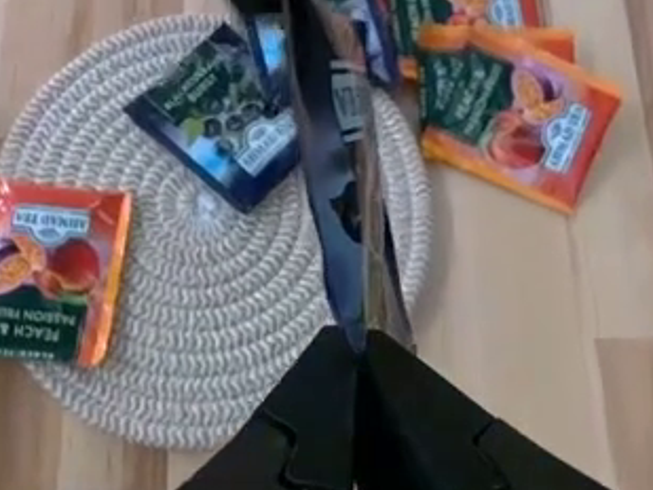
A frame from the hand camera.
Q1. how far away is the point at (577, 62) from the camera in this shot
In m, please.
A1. 0.336

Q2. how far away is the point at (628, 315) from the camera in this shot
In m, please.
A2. 0.302

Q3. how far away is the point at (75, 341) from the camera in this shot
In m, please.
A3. 0.274

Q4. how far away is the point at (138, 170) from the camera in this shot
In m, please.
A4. 0.303

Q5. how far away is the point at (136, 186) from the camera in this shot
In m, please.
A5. 0.301

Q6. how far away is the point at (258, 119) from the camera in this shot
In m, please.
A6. 0.305

